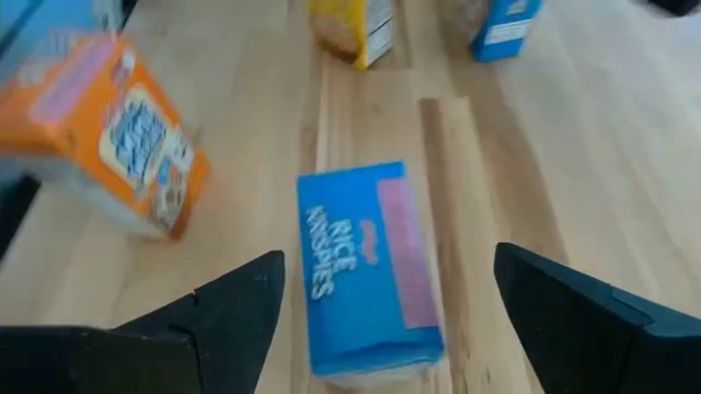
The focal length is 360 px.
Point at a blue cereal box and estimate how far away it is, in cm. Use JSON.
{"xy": [376, 337], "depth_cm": 10.5}
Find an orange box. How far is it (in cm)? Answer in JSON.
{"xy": [91, 127], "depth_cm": 17.6}
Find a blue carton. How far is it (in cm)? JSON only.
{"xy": [497, 43], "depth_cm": 32.1}
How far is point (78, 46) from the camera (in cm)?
18.3
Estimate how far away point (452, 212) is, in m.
0.262
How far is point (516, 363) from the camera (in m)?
0.211
